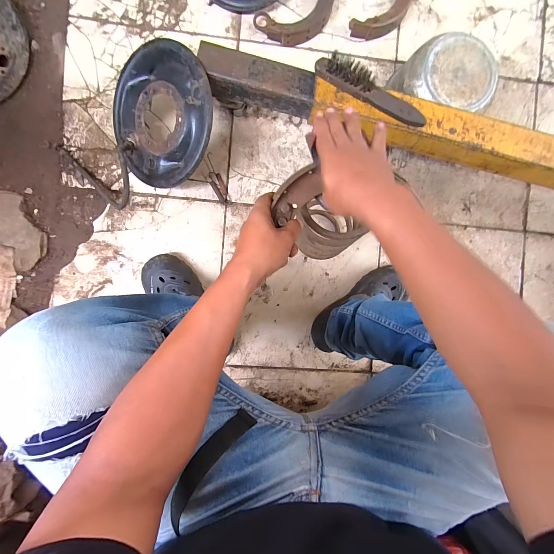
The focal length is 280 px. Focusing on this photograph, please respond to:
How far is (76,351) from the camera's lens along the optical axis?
228 mm

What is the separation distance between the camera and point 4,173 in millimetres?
654

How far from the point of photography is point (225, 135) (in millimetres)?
673

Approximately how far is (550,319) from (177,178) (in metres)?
1.018

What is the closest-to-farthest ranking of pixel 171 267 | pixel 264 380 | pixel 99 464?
pixel 99 464 < pixel 171 267 < pixel 264 380

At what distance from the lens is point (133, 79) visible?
22.91 inches

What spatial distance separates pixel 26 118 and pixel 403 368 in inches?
37.33

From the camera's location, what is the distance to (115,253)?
0.666 m

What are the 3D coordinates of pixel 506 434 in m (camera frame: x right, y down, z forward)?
(0.165, 0.114, 0.198)

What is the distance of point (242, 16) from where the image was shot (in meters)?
0.664

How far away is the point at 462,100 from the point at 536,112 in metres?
0.320

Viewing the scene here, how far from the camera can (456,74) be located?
1.928ft

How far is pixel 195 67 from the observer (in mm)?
497

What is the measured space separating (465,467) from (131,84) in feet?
2.798

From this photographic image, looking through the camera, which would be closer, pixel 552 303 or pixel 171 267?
pixel 171 267

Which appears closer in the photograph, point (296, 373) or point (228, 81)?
point (228, 81)

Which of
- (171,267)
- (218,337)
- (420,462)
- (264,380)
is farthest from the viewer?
(264,380)

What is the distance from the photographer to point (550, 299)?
29.34 inches

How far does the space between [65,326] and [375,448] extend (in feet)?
1.144

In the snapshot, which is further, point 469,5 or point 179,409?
point 469,5

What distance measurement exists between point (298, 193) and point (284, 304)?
0.371 metres

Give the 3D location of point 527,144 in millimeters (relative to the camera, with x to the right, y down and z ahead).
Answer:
(506, -268, 557)

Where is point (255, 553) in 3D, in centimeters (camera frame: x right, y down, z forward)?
(-1.6, 21.3, 21.2)
